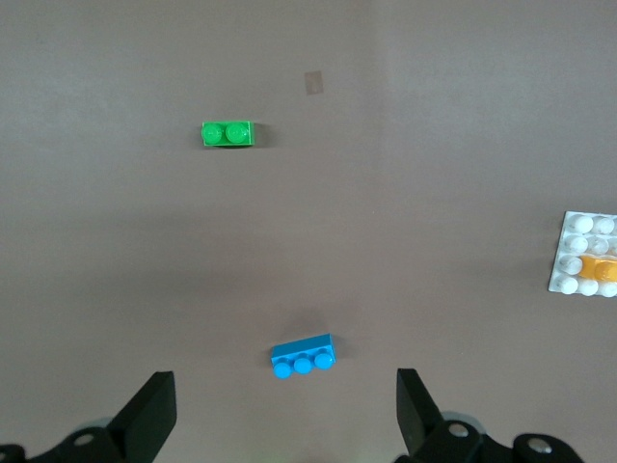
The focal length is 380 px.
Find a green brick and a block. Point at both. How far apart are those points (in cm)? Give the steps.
Green brick: pixel (217, 132), depth ≈ 48.2 cm
Block: pixel (299, 356), depth ≈ 56.3 cm
Difference across the image ≈ 33.2 cm
Depth difference = 56.3 − 48.2 = 8.1 cm
Straight-line distance = √(difference across the image² + depth difference²) = √(33.2² + 8.1²) = 34.2 cm
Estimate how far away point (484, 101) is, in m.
0.520
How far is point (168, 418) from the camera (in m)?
0.147
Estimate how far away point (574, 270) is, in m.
0.557
